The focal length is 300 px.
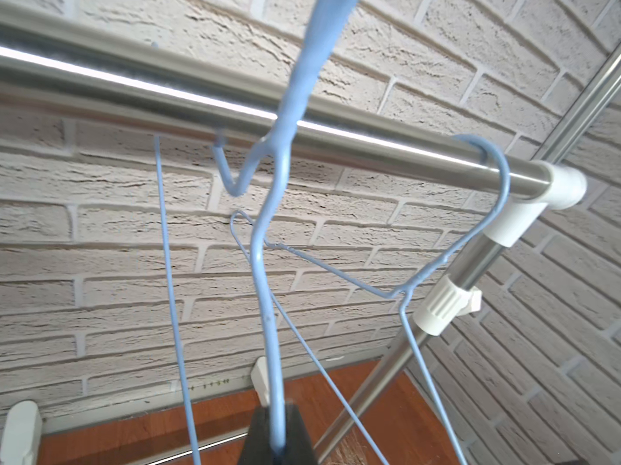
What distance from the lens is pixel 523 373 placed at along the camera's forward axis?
2.037ft

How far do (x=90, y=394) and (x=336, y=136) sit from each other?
0.531 m

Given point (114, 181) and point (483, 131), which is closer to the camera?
point (114, 181)

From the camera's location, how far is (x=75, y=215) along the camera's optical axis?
27.8 centimetres

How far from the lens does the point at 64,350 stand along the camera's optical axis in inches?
13.89

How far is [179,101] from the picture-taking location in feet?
0.287

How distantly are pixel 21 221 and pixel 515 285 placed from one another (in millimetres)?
789

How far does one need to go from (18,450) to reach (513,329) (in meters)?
0.831

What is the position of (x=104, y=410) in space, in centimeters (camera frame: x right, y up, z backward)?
(-32.7, -26.5, -42.6)

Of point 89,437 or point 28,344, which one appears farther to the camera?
point 89,437

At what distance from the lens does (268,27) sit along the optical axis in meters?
0.271

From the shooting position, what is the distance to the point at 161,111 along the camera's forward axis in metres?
0.086

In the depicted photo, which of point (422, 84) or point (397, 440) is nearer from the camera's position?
point (422, 84)

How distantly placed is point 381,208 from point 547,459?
1.786 feet

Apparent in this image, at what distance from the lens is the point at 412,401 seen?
26.97 inches

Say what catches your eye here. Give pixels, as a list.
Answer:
- hanger [270, 295]

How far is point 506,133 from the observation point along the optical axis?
521 millimetres

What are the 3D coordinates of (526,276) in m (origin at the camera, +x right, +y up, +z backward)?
(0.413, -0.082, -0.625)
